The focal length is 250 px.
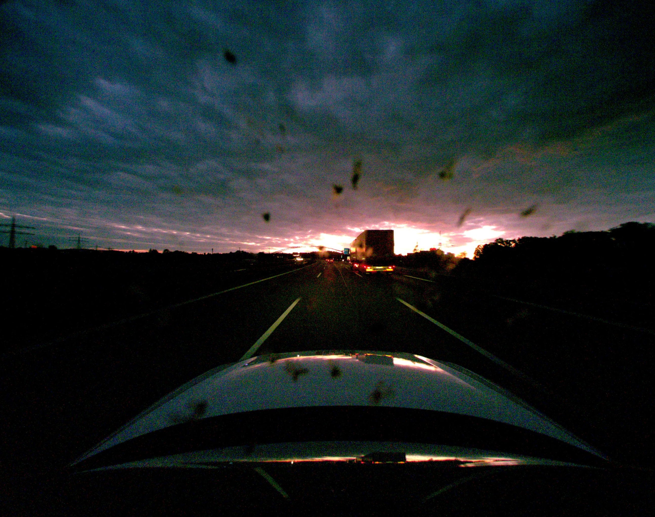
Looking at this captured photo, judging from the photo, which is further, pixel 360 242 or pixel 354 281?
pixel 360 242

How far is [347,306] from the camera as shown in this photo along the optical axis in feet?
25.1

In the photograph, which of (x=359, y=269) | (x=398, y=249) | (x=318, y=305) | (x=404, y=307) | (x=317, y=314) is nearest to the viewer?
(x=317, y=314)

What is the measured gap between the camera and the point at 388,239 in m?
20.1

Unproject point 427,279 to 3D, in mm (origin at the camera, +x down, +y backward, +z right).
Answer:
(1488, -16377, 6354)

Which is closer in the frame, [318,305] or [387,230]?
[318,305]

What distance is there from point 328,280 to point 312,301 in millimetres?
7838

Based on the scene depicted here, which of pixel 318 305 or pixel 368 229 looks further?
pixel 368 229

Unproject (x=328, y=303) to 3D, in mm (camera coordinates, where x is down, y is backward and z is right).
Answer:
(1529, -8111, -129)

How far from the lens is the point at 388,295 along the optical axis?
31.4 feet

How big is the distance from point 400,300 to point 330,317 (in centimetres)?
321

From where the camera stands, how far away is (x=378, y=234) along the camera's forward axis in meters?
20.1

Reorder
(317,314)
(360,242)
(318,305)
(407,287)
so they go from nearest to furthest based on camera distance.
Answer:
(317,314) → (318,305) → (407,287) → (360,242)

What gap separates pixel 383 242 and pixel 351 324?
602 inches

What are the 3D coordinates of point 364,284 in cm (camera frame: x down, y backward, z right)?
(153, -1395, 182)

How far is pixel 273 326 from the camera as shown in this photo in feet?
17.9

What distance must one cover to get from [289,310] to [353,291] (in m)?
4.44

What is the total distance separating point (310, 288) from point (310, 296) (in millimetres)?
2611

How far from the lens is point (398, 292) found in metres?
10.3

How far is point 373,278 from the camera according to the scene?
57.7ft

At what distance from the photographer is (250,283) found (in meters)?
15.1

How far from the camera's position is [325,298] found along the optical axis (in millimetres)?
9331

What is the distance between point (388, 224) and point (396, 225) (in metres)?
0.72
